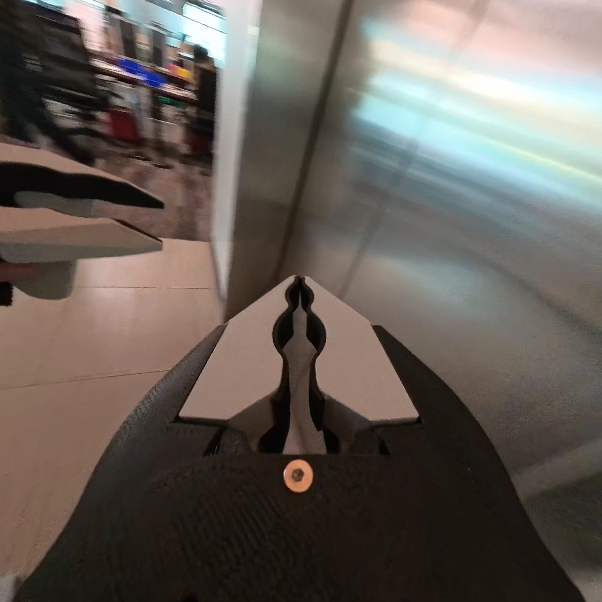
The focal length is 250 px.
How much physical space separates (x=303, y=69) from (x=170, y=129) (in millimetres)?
4819

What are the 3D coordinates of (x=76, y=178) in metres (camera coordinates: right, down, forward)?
(-0.130, -0.071, 0.146)

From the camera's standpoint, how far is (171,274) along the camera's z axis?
67.05 inches

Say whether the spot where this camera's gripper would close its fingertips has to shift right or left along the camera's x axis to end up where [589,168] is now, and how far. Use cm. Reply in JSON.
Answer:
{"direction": "right", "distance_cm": 36.1}

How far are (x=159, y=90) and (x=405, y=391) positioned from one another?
4.351 m

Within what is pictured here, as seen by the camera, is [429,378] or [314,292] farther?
[314,292]

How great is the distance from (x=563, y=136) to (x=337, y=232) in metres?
0.568

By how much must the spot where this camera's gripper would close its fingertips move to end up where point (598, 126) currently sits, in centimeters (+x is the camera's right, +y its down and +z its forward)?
(36.4, -19.9, 15.5)

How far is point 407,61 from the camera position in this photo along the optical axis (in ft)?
1.893

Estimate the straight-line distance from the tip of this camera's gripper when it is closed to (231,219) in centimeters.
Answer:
108.5

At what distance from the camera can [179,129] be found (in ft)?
15.141

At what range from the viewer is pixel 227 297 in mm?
1391

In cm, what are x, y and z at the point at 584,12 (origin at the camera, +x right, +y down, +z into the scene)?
(35.8, -36.4, 31.9)

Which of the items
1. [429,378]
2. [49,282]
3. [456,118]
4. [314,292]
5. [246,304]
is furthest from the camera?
[246,304]

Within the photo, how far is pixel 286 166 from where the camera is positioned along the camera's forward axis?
102.7 cm

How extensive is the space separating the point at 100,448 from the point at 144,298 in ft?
2.687

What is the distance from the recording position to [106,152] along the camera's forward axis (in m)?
2.979

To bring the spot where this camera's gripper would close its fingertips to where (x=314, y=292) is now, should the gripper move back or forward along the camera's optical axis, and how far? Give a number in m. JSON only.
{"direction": "back", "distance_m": 0.034}

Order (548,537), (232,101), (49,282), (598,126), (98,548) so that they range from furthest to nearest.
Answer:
(232,101) > (548,537) > (598,126) > (49,282) > (98,548)

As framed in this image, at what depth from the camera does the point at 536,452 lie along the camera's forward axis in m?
0.369

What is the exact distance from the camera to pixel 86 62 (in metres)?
2.346

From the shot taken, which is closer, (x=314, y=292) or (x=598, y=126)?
(x=314, y=292)

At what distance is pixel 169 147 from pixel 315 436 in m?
4.403

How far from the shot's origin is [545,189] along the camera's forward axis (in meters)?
0.356

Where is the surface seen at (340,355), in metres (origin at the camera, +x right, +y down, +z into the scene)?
(0.013, 0.018, 0.083)

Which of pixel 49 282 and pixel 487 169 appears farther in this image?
pixel 487 169

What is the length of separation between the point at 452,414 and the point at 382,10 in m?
0.980
